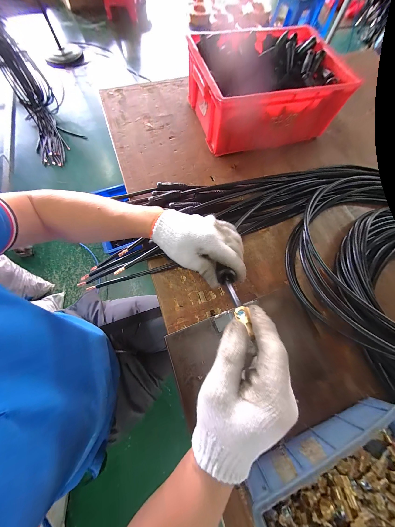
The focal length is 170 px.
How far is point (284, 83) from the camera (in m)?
0.432
